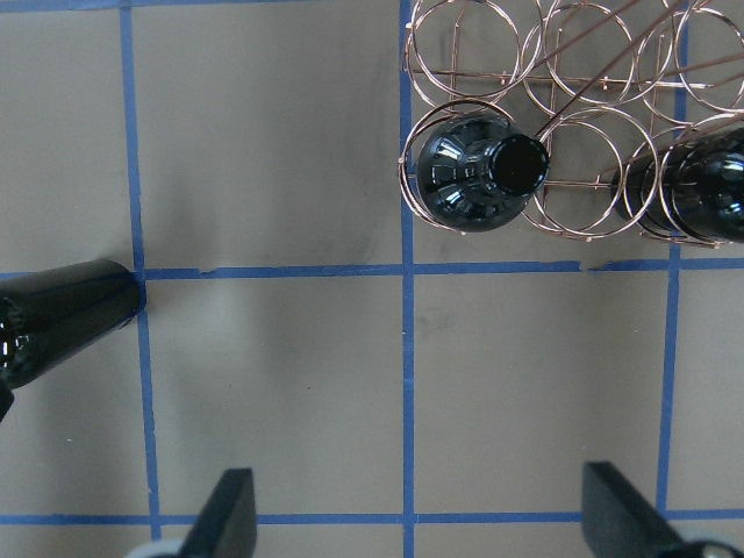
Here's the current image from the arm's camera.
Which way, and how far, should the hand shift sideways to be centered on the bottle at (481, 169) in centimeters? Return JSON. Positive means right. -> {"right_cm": 3.6}
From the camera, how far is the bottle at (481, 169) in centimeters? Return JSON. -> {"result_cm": 24.1}
